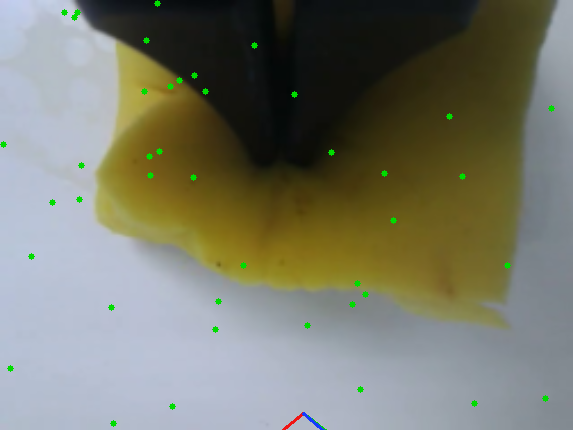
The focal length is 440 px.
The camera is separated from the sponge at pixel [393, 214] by 121 millimetres.
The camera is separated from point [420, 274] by 121 millimetres.
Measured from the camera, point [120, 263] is 163 millimetres away.
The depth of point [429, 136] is 119 millimetres.
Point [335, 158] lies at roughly 123 millimetres from the camera.
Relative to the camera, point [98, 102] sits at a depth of 158 millimetres.
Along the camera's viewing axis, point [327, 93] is 79 millimetres out.
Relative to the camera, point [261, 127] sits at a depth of 93 millimetres.
